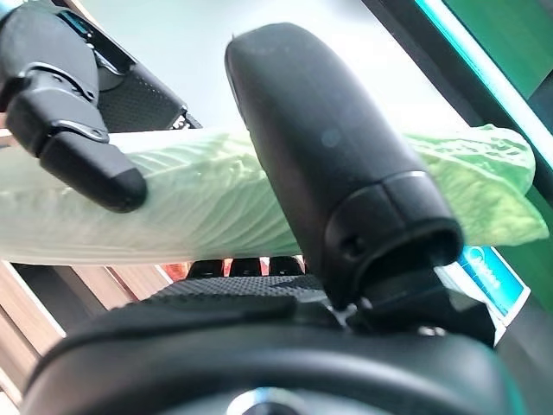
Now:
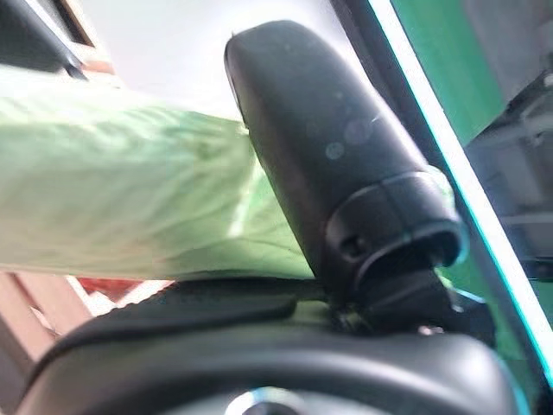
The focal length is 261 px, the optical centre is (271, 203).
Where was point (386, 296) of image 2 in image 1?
on the gripper
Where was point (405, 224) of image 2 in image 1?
on the gripper
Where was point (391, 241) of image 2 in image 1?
on the gripper
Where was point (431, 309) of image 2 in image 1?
on the gripper
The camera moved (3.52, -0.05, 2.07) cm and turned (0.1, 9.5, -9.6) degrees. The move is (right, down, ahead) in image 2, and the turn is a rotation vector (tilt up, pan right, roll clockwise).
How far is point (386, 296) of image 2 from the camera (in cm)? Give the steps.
Same point in image 1: it moves with the camera, so can't triangulate
Estimated depth ~ 5.7 cm
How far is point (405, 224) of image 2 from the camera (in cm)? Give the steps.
Same point in image 1: it moves with the camera, so can't triangulate
Estimated depth ~ 5.5 cm
